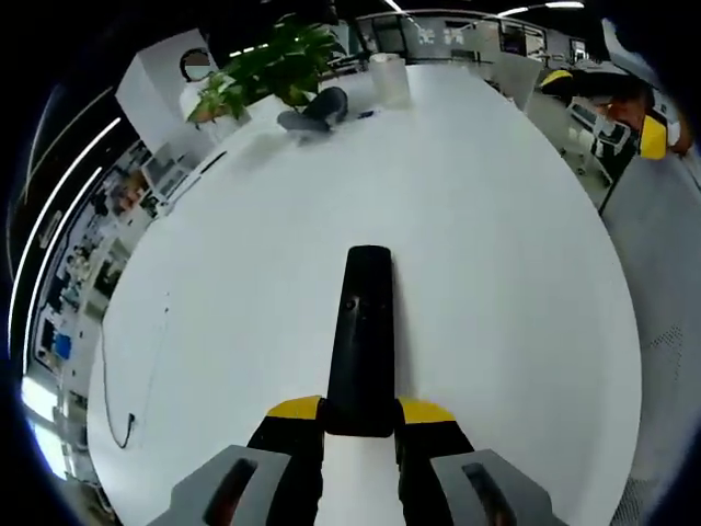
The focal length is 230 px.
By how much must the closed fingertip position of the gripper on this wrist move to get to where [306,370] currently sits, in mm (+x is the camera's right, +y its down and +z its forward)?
(-43, 24, 52)

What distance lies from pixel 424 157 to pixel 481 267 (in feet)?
0.625

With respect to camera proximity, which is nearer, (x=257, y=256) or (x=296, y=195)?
(x=257, y=256)

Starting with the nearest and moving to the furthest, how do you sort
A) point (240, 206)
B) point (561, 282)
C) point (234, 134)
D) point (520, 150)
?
point (561, 282), point (520, 150), point (240, 206), point (234, 134)

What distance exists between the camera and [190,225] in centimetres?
39.1

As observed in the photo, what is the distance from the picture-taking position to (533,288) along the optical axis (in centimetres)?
15.8

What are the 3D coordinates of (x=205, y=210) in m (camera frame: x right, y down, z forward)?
(-0.335, -0.147, 0.397)

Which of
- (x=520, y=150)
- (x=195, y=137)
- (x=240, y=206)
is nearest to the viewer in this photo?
(x=520, y=150)

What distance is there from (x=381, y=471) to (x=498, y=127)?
19.86 inches

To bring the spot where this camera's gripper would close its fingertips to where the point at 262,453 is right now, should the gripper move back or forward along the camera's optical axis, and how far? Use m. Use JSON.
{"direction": "back", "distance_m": 0.069}

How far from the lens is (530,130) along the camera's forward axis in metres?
0.279

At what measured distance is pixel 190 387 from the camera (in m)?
0.193

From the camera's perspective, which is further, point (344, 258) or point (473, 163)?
point (473, 163)

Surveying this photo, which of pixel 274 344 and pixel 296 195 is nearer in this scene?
pixel 274 344

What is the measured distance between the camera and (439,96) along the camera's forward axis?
16.65 inches

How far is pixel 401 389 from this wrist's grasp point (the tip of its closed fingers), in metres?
0.050

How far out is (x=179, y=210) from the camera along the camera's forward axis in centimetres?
47.6

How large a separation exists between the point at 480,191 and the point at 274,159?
40.0cm

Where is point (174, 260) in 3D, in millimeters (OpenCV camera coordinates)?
(-363, -38, 340)

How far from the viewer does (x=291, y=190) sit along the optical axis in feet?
1.051

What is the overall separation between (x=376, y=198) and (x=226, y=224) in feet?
0.829

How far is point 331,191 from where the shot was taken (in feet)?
0.953

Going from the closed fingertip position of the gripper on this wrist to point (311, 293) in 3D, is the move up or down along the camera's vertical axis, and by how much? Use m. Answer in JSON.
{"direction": "up", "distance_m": 0.038}

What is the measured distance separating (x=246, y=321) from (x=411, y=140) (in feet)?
1.132

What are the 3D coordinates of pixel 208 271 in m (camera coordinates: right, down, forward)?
(-0.221, -0.012, 0.281)

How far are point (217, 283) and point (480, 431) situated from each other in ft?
1.056

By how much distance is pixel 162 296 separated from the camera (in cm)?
29.5
